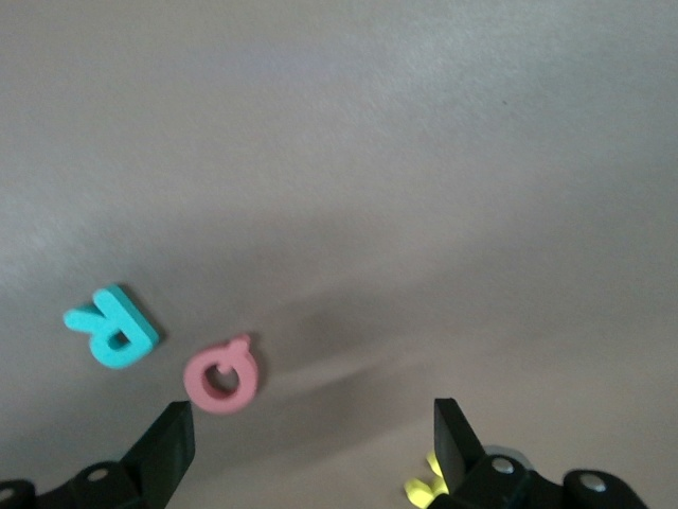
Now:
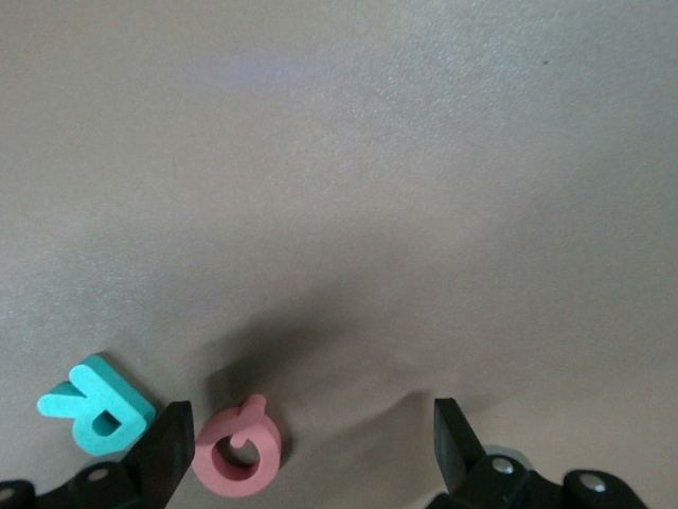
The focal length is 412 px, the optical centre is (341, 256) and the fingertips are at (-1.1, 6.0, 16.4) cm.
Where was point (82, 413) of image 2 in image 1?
[100, 329]
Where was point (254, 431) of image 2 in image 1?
[238, 363]
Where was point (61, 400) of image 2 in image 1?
[84, 316]
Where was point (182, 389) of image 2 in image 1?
[183, 321]
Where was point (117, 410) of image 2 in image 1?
[129, 331]
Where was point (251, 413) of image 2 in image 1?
[237, 348]
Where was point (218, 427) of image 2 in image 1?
[208, 356]
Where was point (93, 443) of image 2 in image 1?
[106, 356]
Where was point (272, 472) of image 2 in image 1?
[250, 397]
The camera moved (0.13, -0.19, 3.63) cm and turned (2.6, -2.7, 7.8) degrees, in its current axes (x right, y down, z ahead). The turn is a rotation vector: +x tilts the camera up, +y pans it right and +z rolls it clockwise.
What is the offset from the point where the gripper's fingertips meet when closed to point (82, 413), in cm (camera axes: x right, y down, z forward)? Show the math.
In image 1: (100, 329)
Lens distortion: small
With the camera's turn undone = (100, 329) rotated by (-2.6, 2.7, -7.8) degrees = (136, 377)
Shift in x = 136 - 82 = 54 px
Pixels from centre = 136 - 341 = -205 px
Depth = (focal length * move right - pixels from centre * move ahead) / shift = (412 * 0.13 - (-205) * 3.63) / 54 = (53.56 - (-744.15)) / 54 = 797.71 / 54 = 14.8 cm
Right of the camera ≈ -9.5 cm
Down from the camera ≈ 5.7 cm
From the fingertips = (right, down, depth) - fingertips = (-9.5, 5.7, 14.8) - (-1.1, 6.0, 16.4) = (-8.4, -0.3, -1.6) cm
Would closing now pinch that exact spot? no
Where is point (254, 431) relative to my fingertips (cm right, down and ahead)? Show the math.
In image 1: (238, 363)
Lens distortion: small
With the camera's turn undone = (238, 363) rotated by (-2.6, 2.7, -7.8) degrees = (274, 394)
Shift in y = 394 - 431 = -37 px
Pixels from centre = 394 - 256 = 138 px
Depth = (focal length * move down - pixels from centre * move ahead) / shift = (412 * (-0.19) - 138 * 3.63) / (-37) = (-78.28 - 500.94) / (-37) = -579.22 / (-37) = 15.7 cm
Right of the camera = (x - centre x) * depth / focal length = (254 - 341) * 15.7 / 412 = -3.3 cm
Down from the camera = (y - centre y) * depth / focal length = (431 - 256) * 15.7 / 412 = 6.7 cm
From the fingertips = (right, down, depth) - fingertips = (-3.3, 6.7, 15.7) - (-1.1, 6.0, 16.4) = (-2.2, 0.7, -0.7) cm
Would closing now pinch that exact spot? maybe
